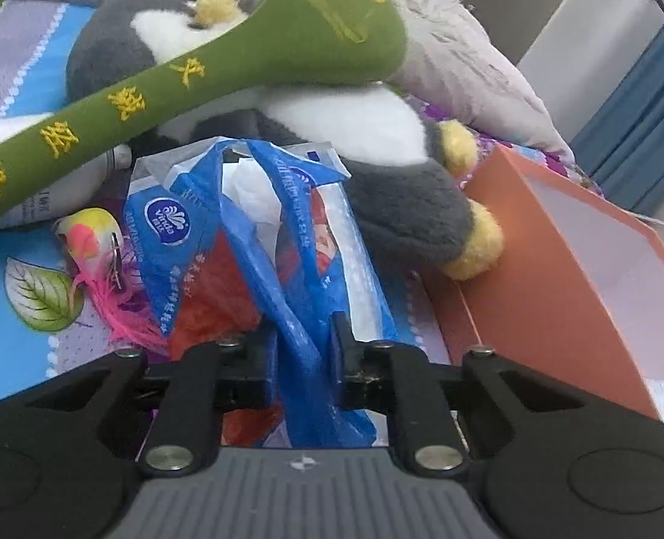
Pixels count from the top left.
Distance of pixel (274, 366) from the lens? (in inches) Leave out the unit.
4.1
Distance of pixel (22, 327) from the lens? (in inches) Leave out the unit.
7.1
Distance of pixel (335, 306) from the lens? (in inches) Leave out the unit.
5.4
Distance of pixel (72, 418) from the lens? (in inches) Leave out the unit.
2.6
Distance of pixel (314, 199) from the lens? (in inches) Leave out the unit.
6.0
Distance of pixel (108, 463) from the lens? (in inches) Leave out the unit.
2.2
